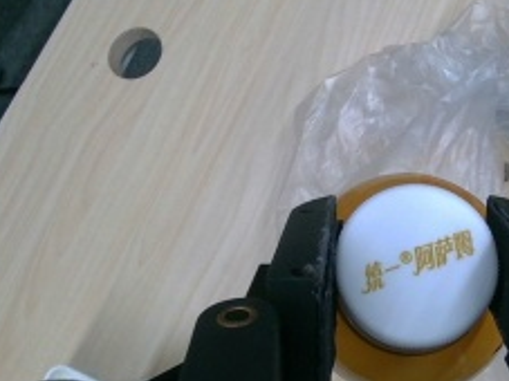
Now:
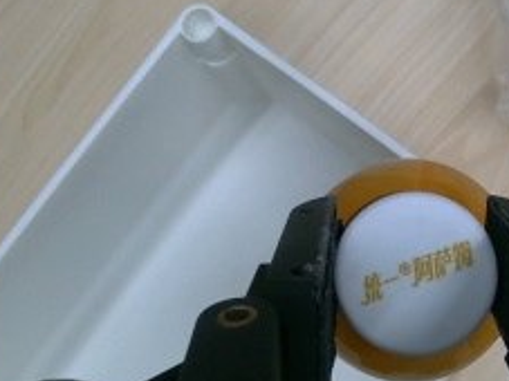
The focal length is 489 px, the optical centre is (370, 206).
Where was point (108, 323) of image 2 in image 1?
out of view
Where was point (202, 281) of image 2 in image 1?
out of view
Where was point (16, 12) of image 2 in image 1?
out of view
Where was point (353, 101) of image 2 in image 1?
hidden
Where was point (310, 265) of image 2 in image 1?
on the gripper
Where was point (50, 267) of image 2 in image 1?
out of view
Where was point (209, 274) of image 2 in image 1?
out of view
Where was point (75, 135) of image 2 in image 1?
out of view
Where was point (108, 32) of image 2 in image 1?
[10, 353]
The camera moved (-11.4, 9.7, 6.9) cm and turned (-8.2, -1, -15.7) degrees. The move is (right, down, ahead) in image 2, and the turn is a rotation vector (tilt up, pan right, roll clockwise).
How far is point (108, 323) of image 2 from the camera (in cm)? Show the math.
Same point in image 1: out of view, so can't triangulate
Estimated depth ≈ 30.3 cm
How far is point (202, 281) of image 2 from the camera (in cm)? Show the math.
Same point in image 1: out of view, so can't triangulate
Estimated depth ≈ 30.1 cm
